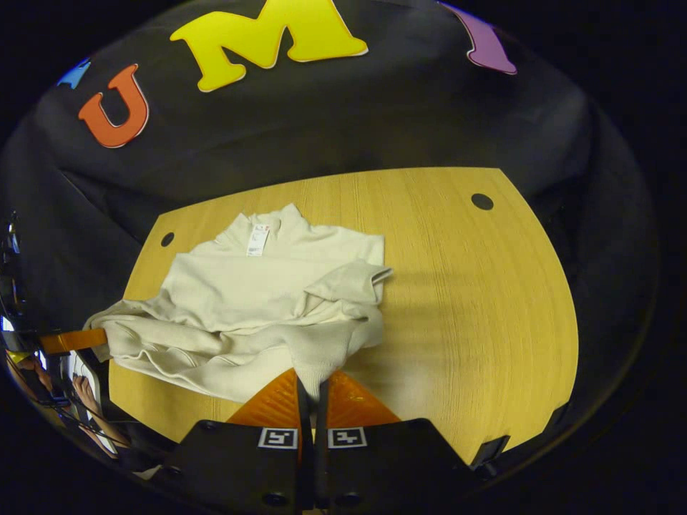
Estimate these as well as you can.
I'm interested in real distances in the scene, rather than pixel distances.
The vector from point (318, 134) to point (470, 164) has a length of 41.6 centimetres.
Of point (234, 124) and point (157, 292), the one nearer the lens is point (234, 124).
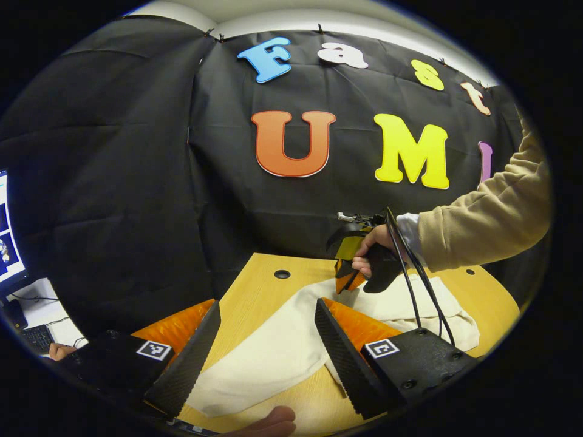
The vector from point (258, 369) to point (128, 149) has a length of 78.3 centimetres.
Of point (293, 321) and point (128, 149), the one nearer the lens is point (293, 321).
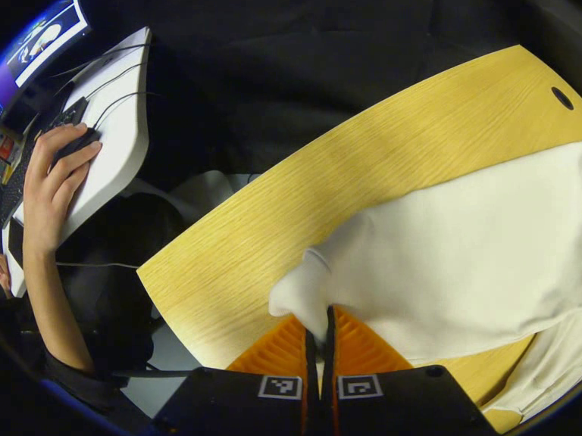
The vector from point (346, 372) to point (288, 39) has a length of 68.0 centimetres.
Of point (346, 372) and point (162, 213), the one nearer the lens is point (346, 372).
